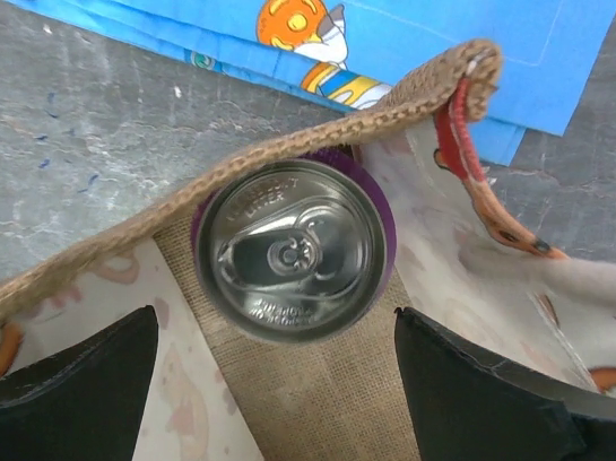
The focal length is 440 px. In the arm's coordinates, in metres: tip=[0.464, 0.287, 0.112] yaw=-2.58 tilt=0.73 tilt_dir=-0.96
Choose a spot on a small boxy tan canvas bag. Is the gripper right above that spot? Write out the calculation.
Small boxy tan canvas bag: pixel (323, 409)
Spot straight below the gripper: (274, 322)
Gap right in the picture ≈ 0.024 m
Gap up in the picture ≈ -0.080 m
Picture right, in the arm's axes = (cos(yaw), sin(yaw)) = (cos(-2.58), sin(-2.58)) = (-0.846, -0.533)
Picture up, in the arm's axes = (-sin(yaw), cos(yaw)) = (0.533, -0.846)
Move = gap right * picture right + gap up * picture up = 0.024 * (-0.846, -0.533) + (-0.080) * (0.533, -0.846) = (-0.063, 0.055) m
Goal = tip + move = (0.464, 0.287) + (-0.063, 0.055) = (0.401, 0.342) m
Length of the move = sqrt((-0.063)^2 + 0.055^2) = 0.084 m
Lined up (within 0.02 m)? 0.084 >= 0.02, so no
